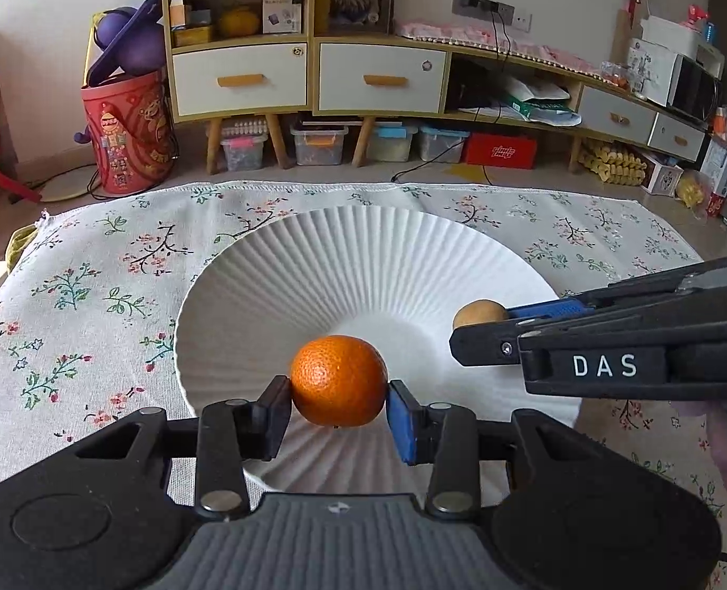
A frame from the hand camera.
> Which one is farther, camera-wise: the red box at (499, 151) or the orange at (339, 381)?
The red box.
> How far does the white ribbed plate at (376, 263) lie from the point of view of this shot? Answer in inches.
10.2 inches.
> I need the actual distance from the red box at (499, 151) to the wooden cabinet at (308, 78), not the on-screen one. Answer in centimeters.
69.6 centimeters.
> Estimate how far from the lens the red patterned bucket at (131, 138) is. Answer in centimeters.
90.4 centimeters.
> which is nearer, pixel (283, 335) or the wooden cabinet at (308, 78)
Pixel (283, 335).
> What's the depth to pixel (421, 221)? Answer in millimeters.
269 millimeters.
